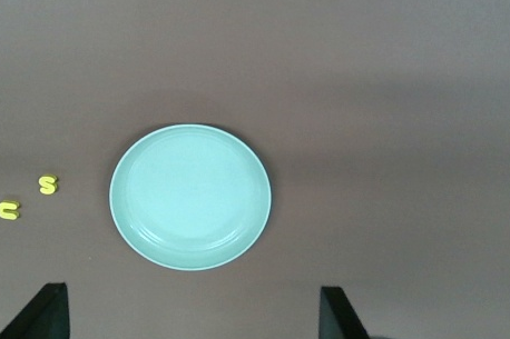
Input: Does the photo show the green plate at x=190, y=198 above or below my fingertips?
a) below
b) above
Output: b
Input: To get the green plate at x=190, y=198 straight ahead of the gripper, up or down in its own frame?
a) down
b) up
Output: a
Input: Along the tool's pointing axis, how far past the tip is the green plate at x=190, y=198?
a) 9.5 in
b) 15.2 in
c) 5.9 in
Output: b
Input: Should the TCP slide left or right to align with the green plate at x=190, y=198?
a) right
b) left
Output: b
